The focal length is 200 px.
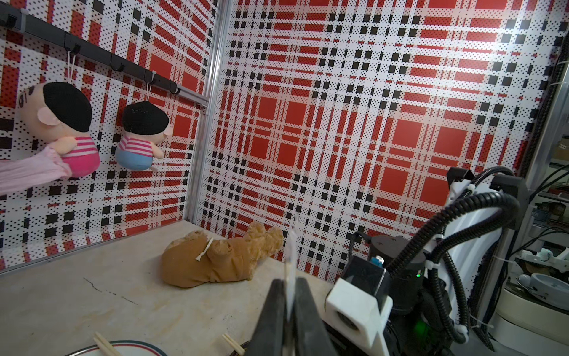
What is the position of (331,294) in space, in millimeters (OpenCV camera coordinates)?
(32, 81, 145)

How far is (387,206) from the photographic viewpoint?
0.643m

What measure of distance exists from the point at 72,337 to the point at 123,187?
397 millimetres

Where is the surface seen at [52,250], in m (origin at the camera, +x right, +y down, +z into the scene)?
(-0.577, 0.170, 0.489)

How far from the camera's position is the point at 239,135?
2.602ft

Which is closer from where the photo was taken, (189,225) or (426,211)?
(426,211)

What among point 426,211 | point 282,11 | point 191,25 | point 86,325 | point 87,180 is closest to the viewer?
point 86,325

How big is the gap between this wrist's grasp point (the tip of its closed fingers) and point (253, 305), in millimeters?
448

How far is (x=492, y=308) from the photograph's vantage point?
21.20 inches

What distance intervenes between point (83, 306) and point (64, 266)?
0.145 meters

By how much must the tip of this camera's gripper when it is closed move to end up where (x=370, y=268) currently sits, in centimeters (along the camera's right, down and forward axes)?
(6.3, 1.6, 5.8)

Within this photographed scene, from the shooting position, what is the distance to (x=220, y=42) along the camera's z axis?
777mm

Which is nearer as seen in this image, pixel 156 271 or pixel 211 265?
pixel 211 265

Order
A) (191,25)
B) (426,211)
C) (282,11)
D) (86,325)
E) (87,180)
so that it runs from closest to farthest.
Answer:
1. (86,325)
2. (87,180)
3. (426,211)
4. (191,25)
5. (282,11)

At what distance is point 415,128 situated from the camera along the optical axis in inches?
23.87

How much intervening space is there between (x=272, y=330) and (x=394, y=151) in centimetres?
66.8

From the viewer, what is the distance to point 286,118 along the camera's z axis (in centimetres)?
73.1

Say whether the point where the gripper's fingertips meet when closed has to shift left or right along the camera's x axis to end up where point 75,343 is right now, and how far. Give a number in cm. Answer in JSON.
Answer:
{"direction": "left", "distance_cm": 33.0}

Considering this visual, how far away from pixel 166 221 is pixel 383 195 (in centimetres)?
79.4

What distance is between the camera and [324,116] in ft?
2.259

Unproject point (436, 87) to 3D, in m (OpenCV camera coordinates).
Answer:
(0.438, -0.244, 0.586)

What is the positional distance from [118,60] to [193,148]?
1.224 ft

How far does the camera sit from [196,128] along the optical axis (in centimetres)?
80.1

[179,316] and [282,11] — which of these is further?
[282,11]

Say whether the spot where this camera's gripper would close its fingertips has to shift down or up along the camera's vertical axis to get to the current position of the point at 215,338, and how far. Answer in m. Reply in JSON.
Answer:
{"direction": "down", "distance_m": 0.231}

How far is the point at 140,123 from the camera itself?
52.3cm

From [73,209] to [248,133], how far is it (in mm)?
537
